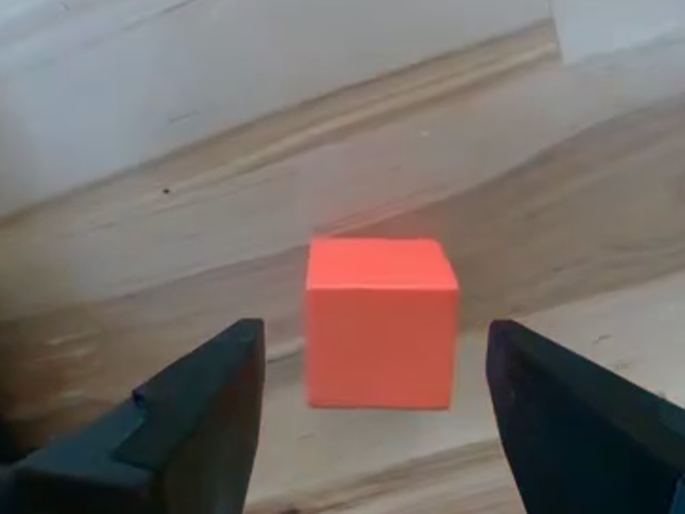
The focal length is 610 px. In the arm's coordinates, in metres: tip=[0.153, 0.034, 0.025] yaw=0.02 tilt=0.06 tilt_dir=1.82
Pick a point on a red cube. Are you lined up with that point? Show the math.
Red cube: pixel (381, 321)
Spot straight below the gripper: (384, 329)
Offset right in the picture ≈ 0.000 m
Offset up in the picture ≈ 0.001 m
Picture right, in the arm's axes = (cos(yaw), sin(yaw)) = (cos(0.02), sin(0.02)) = (1.000, 0.020)
Picture up, in the arm's axes = (-sin(yaw), cos(yaw)) = (-0.020, 1.000)
Move = offset right * picture right + offset up * picture up = 0.000 * (1.000, 0.020) + 0.001 * (-0.020, 1.000) = (0.000, 0.001) m
New position = tip + move = (0.153, 0.034) + (0.000, 0.001) = (0.153, 0.035) m
Distance to move = sqrt(0.000^2 + 0.001^2) = 0.001 m
Lined up (within 0.02 m)? 0.001 < 0.02, so yes
